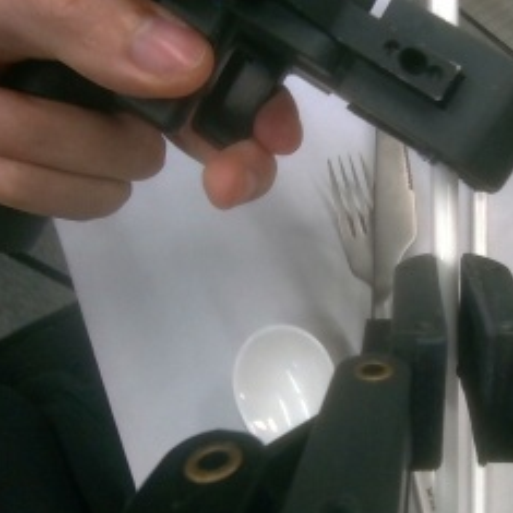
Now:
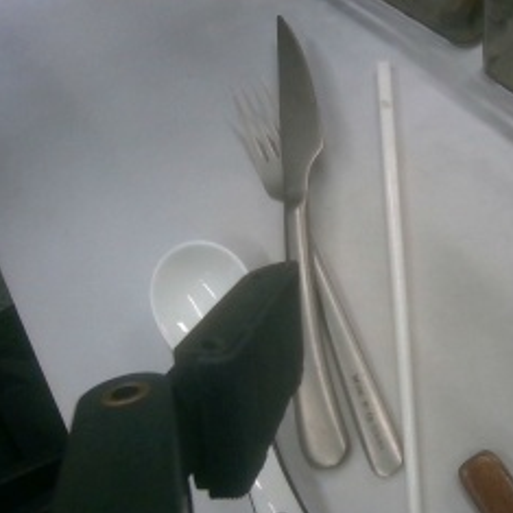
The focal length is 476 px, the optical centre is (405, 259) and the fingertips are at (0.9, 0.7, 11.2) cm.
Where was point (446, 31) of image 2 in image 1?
out of view
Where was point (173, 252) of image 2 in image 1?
[258, 335]
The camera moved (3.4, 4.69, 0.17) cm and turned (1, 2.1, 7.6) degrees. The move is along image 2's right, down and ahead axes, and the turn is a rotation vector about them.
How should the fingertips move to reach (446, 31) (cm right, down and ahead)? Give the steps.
Same point in image 1: out of view, so can't triangulate
Estimated depth ≈ 25.7 cm
Right of the camera = (x - centre x) × depth / focal length = (446 - 405) × 25.7 / 476 = 2.2 cm
Down from the camera = (y - centre y) × depth / focal length = (31 - 259) × 25.7 / 476 = -12.3 cm
From the fingertips = (right, down, depth) - fingertips = (2.2, -12.3, 25.7) - (0.9, 0.7, 11.2) = (1.3, -13.0, 14.5) cm
Between the fingers? no
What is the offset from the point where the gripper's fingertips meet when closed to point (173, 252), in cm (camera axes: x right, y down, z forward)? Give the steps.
Same point in image 1: (258, 335)
Lens distortion: small
Corrected for the turn = (258, 335) rotated by (-1, -2.1, -7.6) degrees = (250, 365)
Disparity in y = 365 - 252 = 113 px
Pixels from centre = 365 - 259 = 106 px
Depth = (focal length × move down - pixels from centre × move ahead) / disparity = (476 × 4.69 - 106 × 0.17) / 113 = (2232.44 - 18.02) / 113 = 2214.42 / 113 = 19.6 cm
Right of the camera = (x - centre x) × depth / focal length = (173 - 405) × 19.6 / 476 = -9.6 cm
Down from the camera = (y - centre y) × depth / focal length = (252 - 259) × 19.6 / 476 = -0.3 cm
From the fingertips = (right, down, depth) - fingertips = (-9.6, -0.3, 19.6) - (0.9, 0.7, 11.2) = (-10.5, -1.0, 8.4) cm
Between the fingers? no
